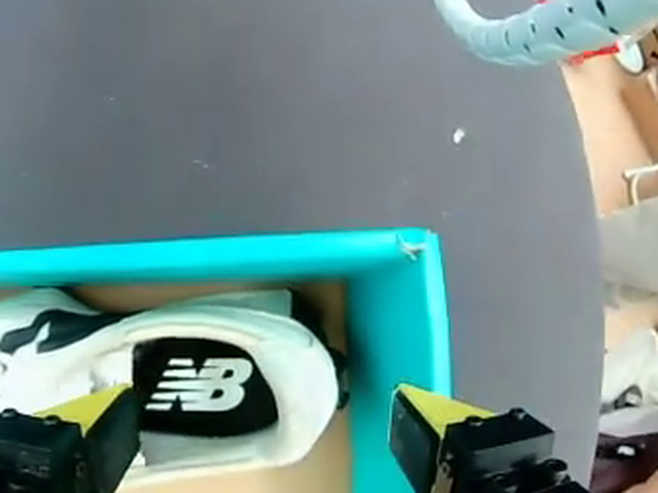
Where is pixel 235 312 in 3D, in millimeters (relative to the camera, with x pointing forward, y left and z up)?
(177, 40, -29)

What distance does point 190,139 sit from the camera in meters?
0.263

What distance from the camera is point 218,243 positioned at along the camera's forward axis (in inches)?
4.97

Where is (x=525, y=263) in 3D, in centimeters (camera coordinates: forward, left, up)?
(29.7, -15.4, -1.4)

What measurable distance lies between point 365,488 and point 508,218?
0.215m

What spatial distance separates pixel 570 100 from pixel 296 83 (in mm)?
255

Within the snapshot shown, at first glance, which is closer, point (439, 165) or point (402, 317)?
point (402, 317)

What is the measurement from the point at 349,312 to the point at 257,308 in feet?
0.202

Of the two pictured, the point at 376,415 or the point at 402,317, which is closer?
the point at 402,317

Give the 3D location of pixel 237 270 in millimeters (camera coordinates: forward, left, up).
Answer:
(151, 34, -9)

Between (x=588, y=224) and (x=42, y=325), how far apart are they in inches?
16.02

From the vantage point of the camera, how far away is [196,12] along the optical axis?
271 mm

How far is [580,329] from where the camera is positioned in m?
0.304

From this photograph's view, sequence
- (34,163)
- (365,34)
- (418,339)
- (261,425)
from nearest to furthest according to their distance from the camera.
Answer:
(418,339), (261,425), (34,163), (365,34)

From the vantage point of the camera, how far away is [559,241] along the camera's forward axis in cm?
30.5

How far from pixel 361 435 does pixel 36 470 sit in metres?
0.207

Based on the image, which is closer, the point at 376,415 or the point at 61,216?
the point at 376,415

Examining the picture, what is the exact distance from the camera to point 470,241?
29.0 cm

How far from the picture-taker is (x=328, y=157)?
27.8 cm

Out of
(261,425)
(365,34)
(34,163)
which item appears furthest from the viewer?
(365,34)

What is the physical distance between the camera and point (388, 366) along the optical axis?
0.595 feet

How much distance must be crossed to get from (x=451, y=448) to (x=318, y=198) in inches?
8.45

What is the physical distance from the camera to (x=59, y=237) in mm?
243
